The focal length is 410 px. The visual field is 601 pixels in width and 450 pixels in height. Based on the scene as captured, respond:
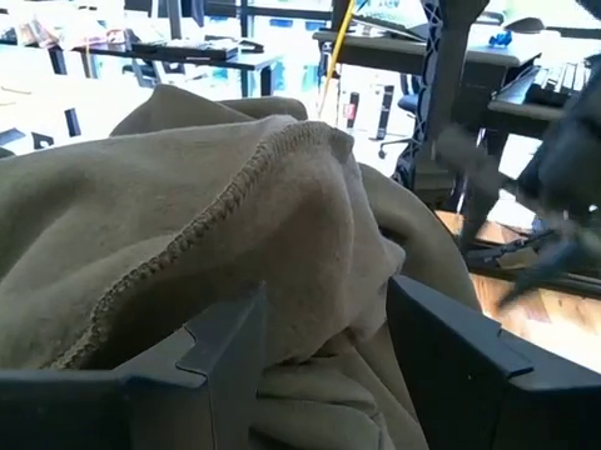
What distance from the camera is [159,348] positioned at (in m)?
0.066

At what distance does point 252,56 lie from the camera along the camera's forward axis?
1.861 metres

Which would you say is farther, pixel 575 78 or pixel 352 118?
pixel 352 118

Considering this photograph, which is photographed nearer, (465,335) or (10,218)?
(465,335)

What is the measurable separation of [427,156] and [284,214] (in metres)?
0.484

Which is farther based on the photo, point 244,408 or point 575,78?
point 575,78

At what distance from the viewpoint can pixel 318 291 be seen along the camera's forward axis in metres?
0.129

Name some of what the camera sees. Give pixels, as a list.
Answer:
- olive cloth (128,238)

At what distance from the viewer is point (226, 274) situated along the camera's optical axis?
0.384 feet

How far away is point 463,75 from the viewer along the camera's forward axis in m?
0.858

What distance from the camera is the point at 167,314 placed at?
4.56 inches

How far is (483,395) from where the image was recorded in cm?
6.2

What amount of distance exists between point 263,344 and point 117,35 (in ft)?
7.626

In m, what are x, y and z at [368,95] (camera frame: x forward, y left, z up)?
(3.068, -0.506, 0.970)

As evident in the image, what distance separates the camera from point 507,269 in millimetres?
665

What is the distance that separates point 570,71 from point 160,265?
1156 millimetres

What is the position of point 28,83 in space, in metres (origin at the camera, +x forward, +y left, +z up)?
(1.244, 0.869, 0.453)

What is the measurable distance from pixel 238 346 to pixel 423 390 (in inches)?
1.55
